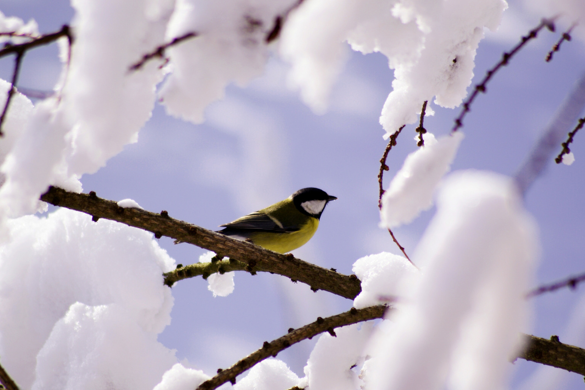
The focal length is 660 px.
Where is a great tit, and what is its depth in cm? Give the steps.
Location: (283, 222)
Edges: (226, 235), (336, 198)
Size in the image = sqrt((336 - 226)**2 + (235 - 198)**2) = 116 px
True size ~ 11.3 cm
Depth = focal length * true size / size in the image = 660 * 11.3 / 116 = 64.3 cm
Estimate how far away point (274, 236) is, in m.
0.634
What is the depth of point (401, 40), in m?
0.255
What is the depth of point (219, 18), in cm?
22.5
